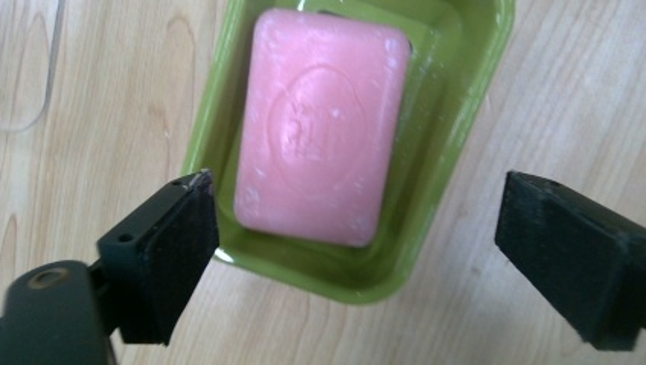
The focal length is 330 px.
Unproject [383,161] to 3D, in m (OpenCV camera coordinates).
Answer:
(0.019, -0.007, 0.108)

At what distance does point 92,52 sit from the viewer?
0.489ft

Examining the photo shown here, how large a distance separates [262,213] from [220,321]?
8.9cm

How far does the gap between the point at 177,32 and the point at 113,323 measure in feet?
0.42

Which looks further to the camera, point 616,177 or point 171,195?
point 616,177

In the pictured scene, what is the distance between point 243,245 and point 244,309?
0.06 metres

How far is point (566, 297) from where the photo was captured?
0.07 meters

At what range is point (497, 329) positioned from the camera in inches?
6.35

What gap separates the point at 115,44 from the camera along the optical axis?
148 mm

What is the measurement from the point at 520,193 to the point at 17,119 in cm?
21.1

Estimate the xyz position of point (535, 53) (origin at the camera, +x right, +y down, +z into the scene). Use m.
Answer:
(0.091, -0.055, 0.140)

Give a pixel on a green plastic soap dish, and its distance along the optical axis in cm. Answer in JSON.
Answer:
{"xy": [457, 98], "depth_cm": 11.4}

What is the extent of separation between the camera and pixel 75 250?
167 mm

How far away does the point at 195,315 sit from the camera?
17.1 cm

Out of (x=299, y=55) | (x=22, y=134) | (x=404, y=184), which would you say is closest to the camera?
(x=299, y=55)

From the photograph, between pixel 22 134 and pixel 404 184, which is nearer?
pixel 404 184

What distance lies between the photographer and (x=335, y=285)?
12.1cm

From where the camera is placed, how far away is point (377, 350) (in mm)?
169
